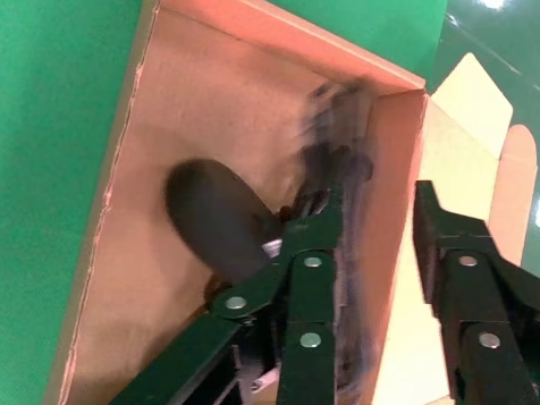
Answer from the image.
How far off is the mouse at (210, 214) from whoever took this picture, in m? 0.276
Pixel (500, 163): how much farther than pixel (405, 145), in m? 0.112
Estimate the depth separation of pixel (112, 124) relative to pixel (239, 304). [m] 0.171
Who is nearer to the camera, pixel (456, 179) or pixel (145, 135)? pixel (145, 135)
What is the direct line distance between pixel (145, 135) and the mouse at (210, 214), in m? 0.056
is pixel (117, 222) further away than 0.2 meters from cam yes
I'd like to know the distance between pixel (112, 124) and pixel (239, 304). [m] 0.196
